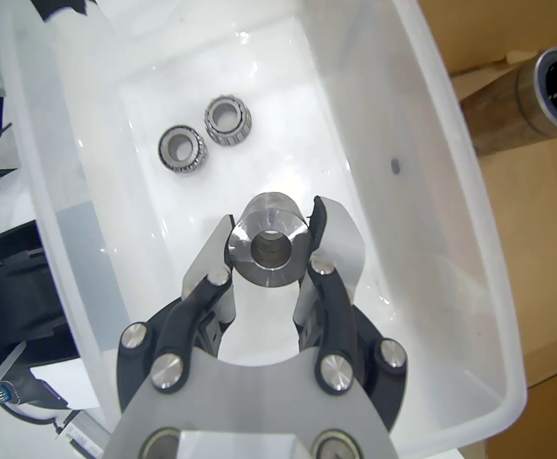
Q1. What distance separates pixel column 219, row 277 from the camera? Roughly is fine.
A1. 0.09 meters

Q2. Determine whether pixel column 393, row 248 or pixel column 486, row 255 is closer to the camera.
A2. pixel column 486, row 255

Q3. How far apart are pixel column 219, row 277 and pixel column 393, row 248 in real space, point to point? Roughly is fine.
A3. 0.13 meters

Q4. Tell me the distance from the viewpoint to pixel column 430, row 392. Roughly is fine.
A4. 0.19 meters

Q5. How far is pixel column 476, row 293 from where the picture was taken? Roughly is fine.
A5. 0.10 meters

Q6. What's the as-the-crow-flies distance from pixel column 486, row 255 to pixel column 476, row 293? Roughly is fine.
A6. 0.02 meters

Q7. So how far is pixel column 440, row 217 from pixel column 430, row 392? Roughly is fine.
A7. 0.17 meters

